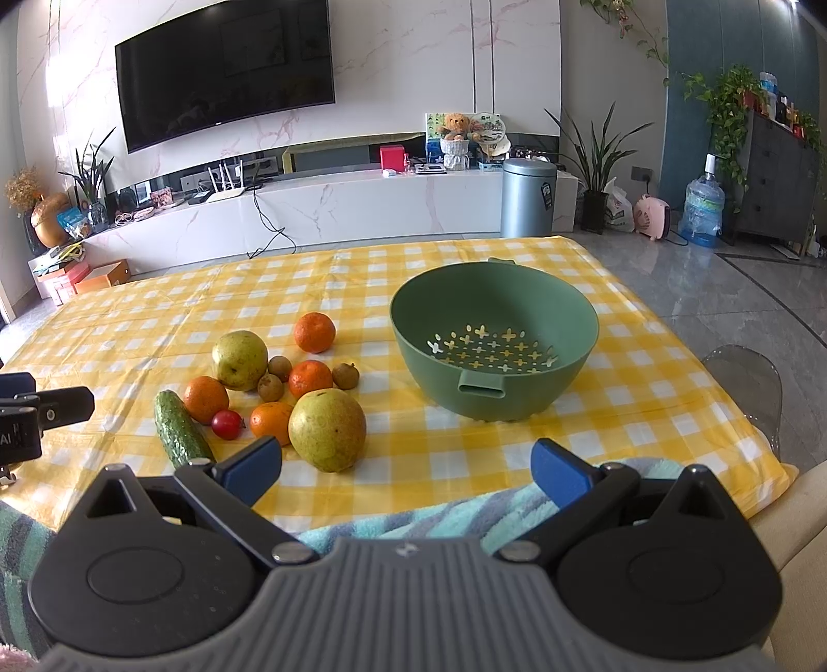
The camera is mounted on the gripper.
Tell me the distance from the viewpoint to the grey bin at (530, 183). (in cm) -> From the lens, the grey bin at (530, 183) is about 151.7 cm away.
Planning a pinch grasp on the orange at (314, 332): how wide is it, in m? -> The real width of the orange at (314, 332) is roughly 0.047 m.
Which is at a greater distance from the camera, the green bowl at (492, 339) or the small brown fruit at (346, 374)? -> Comparing the green bowl at (492, 339) with the small brown fruit at (346, 374), the object at greater depth is the green bowl.
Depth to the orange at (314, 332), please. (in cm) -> The camera sees the orange at (314, 332) at a depth of 42.8 cm.
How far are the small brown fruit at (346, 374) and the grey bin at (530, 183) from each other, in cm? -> The real-world distance between the small brown fruit at (346, 374) and the grey bin at (530, 183) is approximately 147.7 cm.
